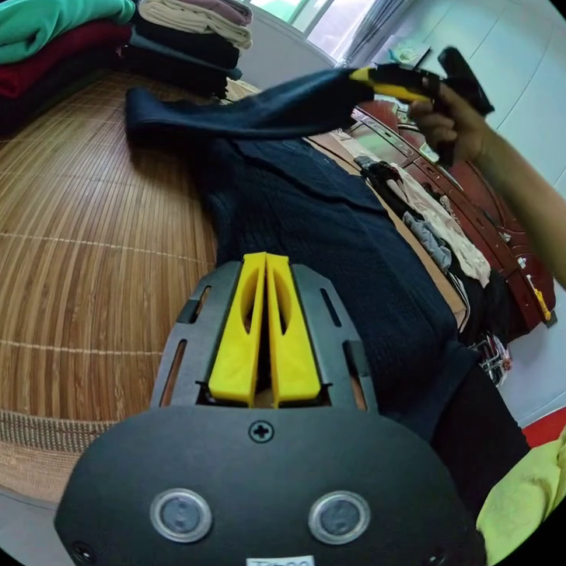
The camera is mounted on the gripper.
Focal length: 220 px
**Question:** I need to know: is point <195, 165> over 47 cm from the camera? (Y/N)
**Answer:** N

